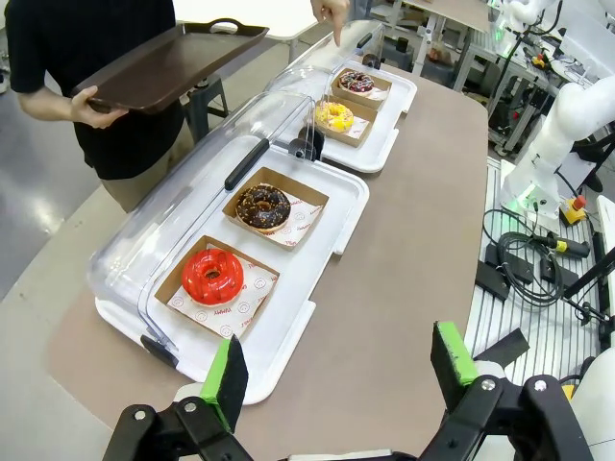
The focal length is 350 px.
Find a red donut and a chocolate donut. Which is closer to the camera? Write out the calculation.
Red donut: at (212, 276), depth ≈ 50.3 cm
Chocolate donut: at (357, 82), depth ≈ 85.6 cm
Compare the depths: 50.3 < 85.6
Answer: red donut
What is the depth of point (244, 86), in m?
2.28
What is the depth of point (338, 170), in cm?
67.1
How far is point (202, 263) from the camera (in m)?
0.50
